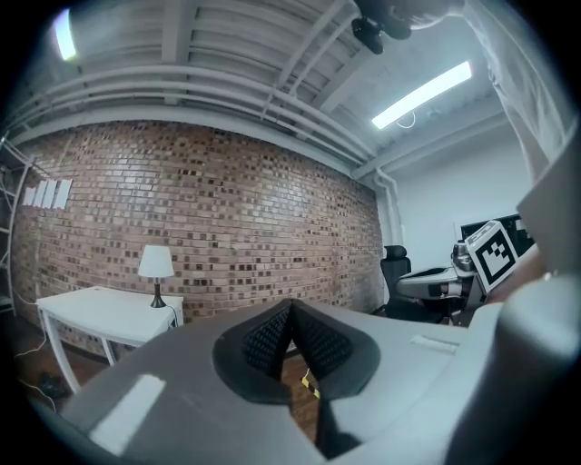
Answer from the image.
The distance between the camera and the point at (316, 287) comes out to 145cm.
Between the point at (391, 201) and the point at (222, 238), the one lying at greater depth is the point at (391, 201).
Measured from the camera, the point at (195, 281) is 90cm away.
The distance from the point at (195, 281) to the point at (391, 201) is 299cm.
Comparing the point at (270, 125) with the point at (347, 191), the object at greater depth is the point at (347, 191).
